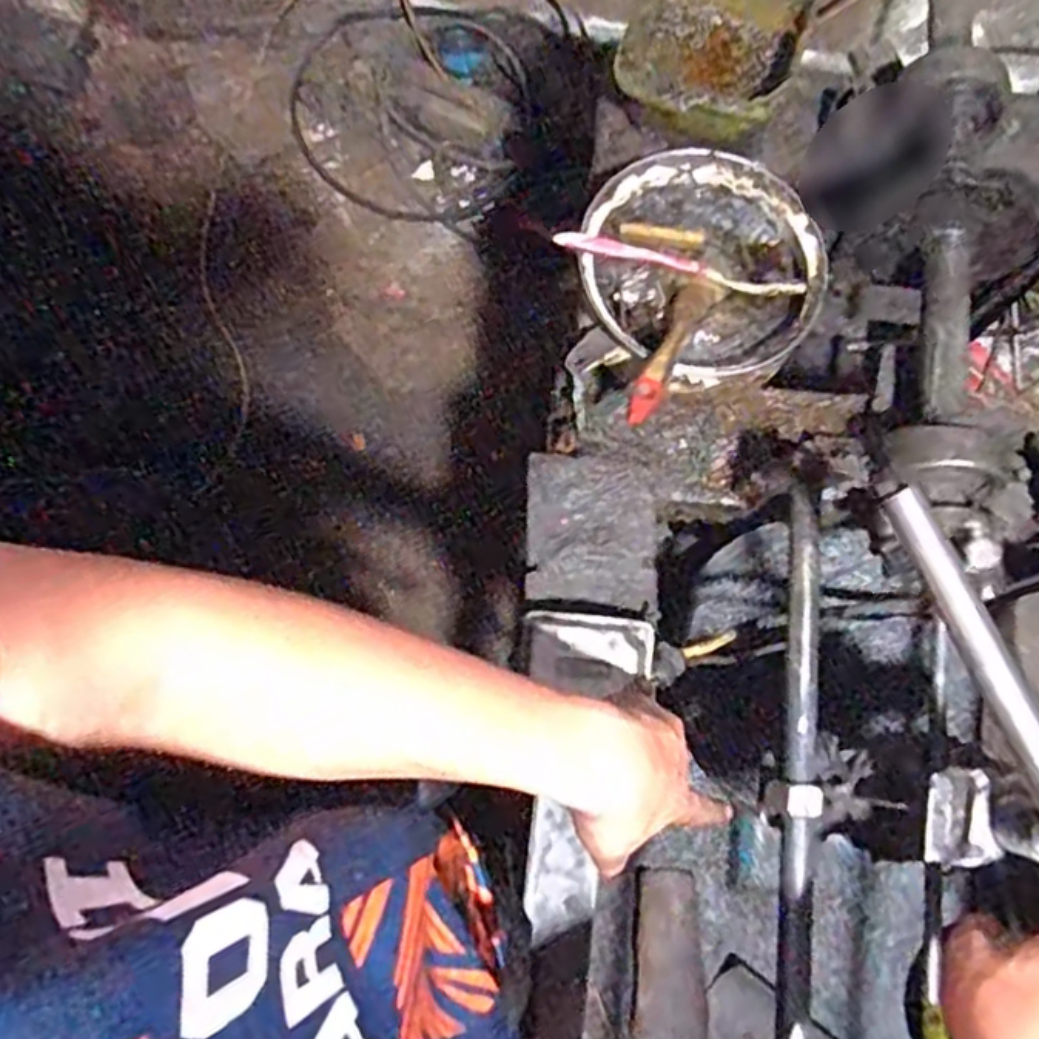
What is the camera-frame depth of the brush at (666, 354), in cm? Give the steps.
Edges: (708, 283), (628, 423)
Actual span across the view ≈ 10.9 cm
Apparent span = √((708 − 628)² + (423 − 283)²) = 161 px
Focal length ≈ 870 px
Distance from the camera = focal length × actual span ÷ apparent span = 870 × 10.9 ÷ 161 = 58.9 cm
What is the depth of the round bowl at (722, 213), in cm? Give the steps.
Edges: (578, 266), (828, 266)
Actual span across the view ≈ 18.4 cm
Apparent span = 828 − 578 = 250 px
Distance from the camera = focal length × actual span ÷ apparent span = 870 × 18.4 ÷ 250 = 64.0 cm
